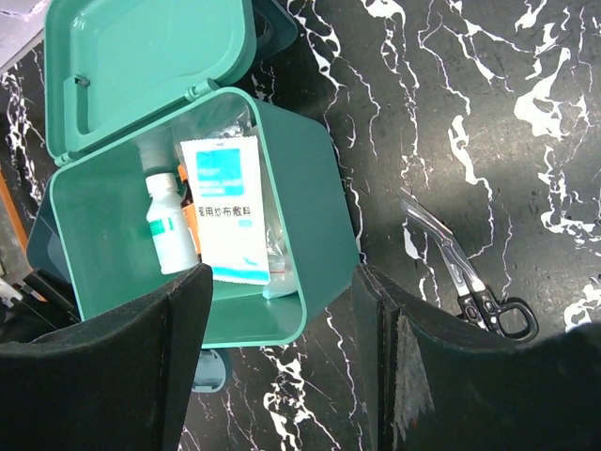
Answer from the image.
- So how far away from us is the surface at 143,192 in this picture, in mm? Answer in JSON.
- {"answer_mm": 377}
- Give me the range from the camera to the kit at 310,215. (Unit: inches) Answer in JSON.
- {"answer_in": 9.6}
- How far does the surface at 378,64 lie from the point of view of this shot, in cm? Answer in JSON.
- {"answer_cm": 29.5}
